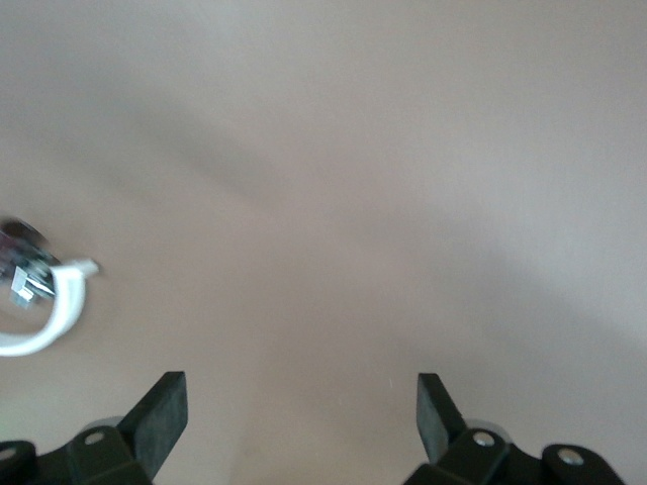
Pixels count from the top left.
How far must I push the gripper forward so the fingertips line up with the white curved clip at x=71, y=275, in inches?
8.0 inches

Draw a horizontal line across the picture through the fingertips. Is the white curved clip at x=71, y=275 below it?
no

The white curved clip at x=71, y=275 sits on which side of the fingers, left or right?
left

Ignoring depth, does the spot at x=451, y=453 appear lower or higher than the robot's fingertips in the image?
lower

